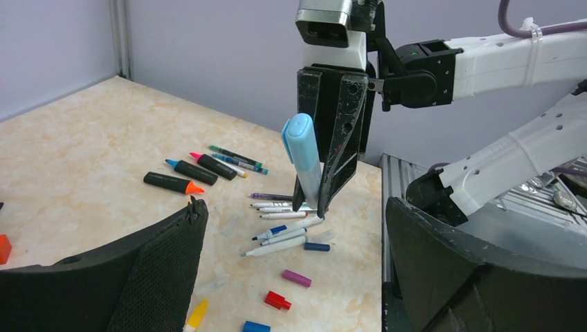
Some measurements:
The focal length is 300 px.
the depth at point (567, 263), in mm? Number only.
611

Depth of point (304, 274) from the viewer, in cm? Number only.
44.1

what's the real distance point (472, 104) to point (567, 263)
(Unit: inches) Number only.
15.0

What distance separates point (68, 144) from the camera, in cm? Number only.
52.2

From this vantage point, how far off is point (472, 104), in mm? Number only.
670

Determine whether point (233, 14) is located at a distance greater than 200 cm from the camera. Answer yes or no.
No

